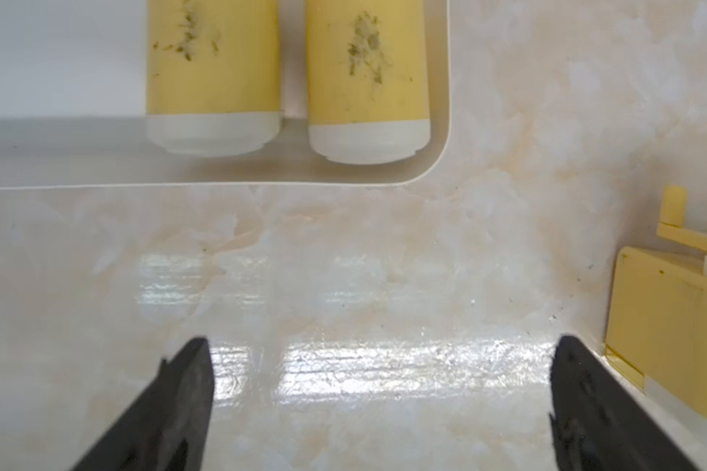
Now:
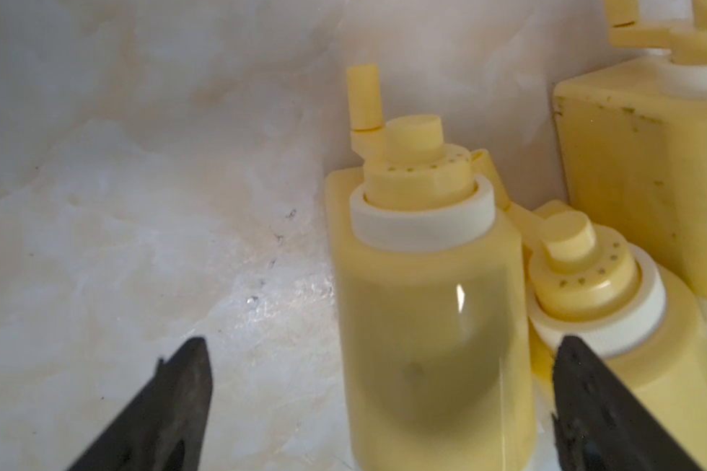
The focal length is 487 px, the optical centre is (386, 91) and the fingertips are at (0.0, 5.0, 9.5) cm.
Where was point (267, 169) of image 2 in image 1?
[582, 233]
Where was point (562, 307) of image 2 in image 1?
out of view
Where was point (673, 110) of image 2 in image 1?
out of view
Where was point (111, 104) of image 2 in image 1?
[508, 162]
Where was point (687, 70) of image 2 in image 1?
out of view
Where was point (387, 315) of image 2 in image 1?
out of view
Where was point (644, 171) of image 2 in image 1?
out of view
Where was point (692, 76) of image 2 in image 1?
out of view
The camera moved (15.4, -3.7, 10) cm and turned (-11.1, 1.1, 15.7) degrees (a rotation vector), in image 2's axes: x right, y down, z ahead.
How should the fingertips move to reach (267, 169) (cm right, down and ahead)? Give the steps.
Match in image 1: (582, 233)
Lens distortion: small
Without the rotation = (582, 233) rotated by (11.1, -1.1, -15.7) degrees = (584, 81)
Disparity in x = 584 - 267 = 317 px
Pixels from centre = 584 - 386 = 198 px
Depth = (focal length · move right - pixels from centre · move ahead) / disparity = (487 · 15.4 - 198 · 10) / 317 = (7499.8 - 1980) / 317 = 5519.8 / 317 = 17.4 cm
Right of the camera ≈ -4.3 cm
Down from the camera ≈ 2.6 cm
Offset = (right, down, depth) - fingertips = (-4.3, 2.6, 17.4) - (0.0, 5.0, 9.5) = (-4.3, -2.4, 7.9) cm
If I closed now, would that point be between the fingertips? no
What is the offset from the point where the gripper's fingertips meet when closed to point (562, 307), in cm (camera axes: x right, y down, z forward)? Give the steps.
Match in image 1: out of view, so can't triangulate
Estimated depth ≈ 12.0 cm
Right of the camera ≈ 4.3 cm
Down from the camera ≈ 5.0 cm
Offset = (right, down, depth) - fingertips = (4.3, 5.0, 12.0) - (0.0, 5.0, 9.5) = (4.3, 0.0, 2.5) cm
If I closed now, would that point be between the fingertips? no
